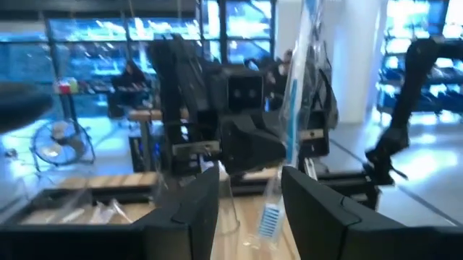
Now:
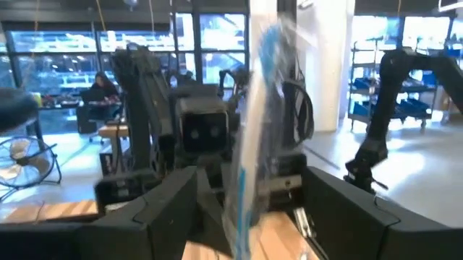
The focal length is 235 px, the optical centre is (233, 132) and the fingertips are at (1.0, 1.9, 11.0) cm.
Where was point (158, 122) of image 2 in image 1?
[194, 101]
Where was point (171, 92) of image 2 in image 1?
[205, 72]
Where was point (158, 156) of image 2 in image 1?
[194, 128]
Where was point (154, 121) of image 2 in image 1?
[190, 100]
